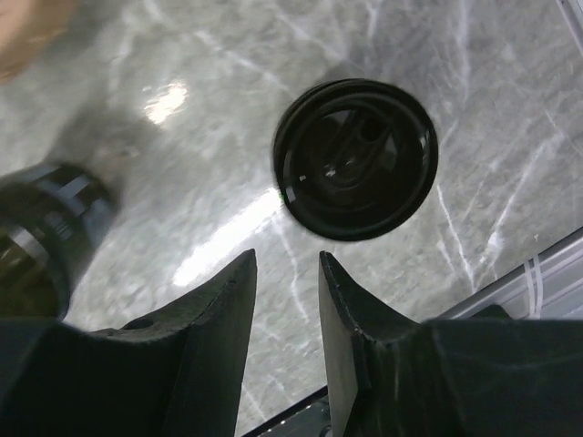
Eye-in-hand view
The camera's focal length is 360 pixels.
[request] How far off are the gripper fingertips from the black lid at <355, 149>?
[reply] 3.4 in
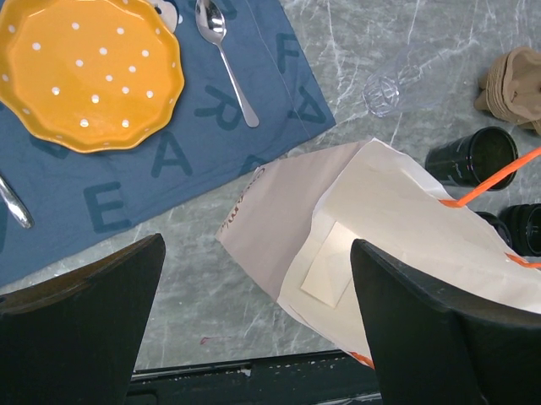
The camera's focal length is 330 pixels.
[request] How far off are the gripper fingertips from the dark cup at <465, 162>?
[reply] 16.2 in
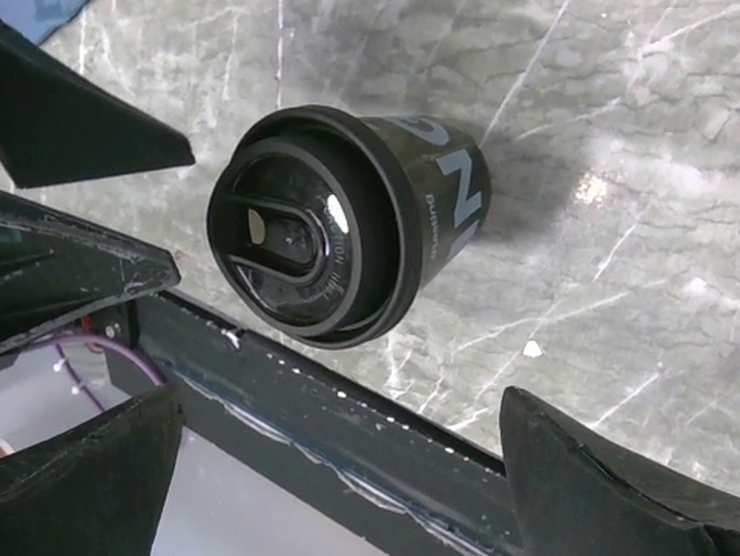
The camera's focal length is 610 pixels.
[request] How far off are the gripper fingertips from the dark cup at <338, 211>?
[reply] 2.9 in
